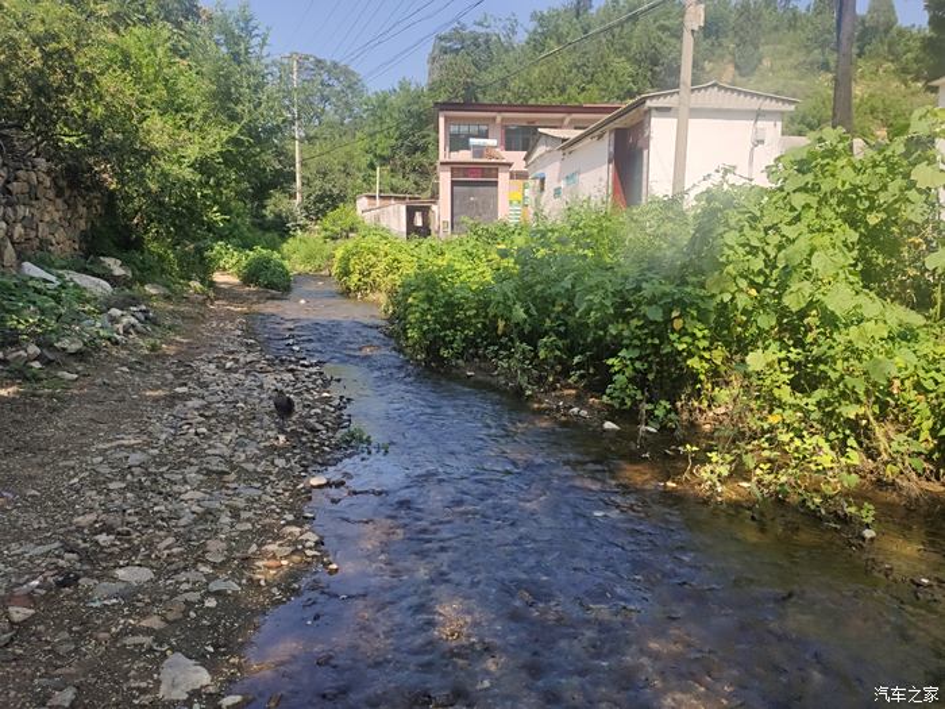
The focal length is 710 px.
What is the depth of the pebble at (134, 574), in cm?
402.9
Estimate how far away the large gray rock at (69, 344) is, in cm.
791.0
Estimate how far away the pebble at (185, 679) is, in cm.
325.4
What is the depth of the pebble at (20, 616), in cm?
348.9
